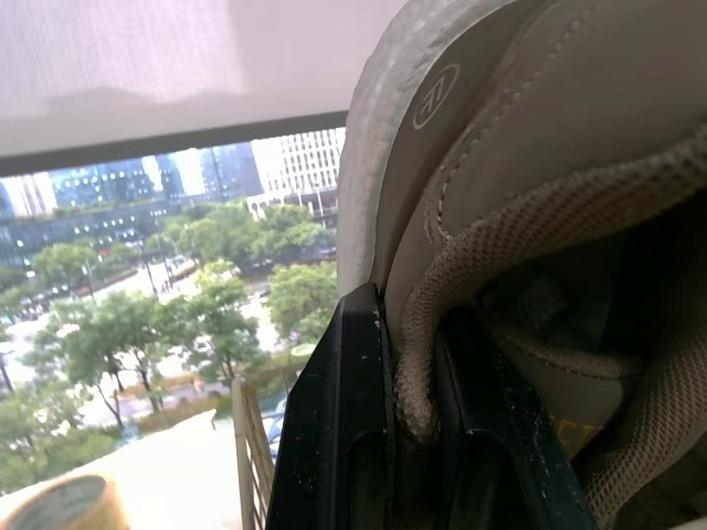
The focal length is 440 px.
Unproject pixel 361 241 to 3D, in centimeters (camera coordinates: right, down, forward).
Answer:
(0.1, -0.6, 10.4)

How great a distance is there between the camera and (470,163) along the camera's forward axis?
6.7 cm

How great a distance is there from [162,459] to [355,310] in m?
0.472

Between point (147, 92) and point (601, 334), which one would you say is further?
point (147, 92)

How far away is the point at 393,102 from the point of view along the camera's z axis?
0.311ft

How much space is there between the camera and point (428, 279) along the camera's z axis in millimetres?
68

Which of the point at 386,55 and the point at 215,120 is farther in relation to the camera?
the point at 215,120

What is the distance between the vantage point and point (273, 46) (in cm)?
47.3

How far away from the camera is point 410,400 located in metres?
0.067

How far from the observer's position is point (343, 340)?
69 millimetres

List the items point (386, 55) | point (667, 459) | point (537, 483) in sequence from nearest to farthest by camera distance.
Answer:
point (537, 483) < point (667, 459) < point (386, 55)

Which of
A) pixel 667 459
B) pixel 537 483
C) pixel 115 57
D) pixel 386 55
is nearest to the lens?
pixel 537 483

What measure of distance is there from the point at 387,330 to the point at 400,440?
1.7 cm

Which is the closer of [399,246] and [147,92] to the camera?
[399,246]

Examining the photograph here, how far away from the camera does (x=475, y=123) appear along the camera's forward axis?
0.233 ft

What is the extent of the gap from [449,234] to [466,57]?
3.5 centimetres

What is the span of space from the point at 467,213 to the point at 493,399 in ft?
0.089

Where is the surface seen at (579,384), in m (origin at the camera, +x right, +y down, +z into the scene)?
(0.040, 0.021, 0.077)

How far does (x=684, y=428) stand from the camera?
0.074 meters

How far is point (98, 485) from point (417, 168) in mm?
422

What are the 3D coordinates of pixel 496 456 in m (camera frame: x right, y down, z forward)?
(0.019, 0.025, 0.058)

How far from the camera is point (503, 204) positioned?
0.202 feet
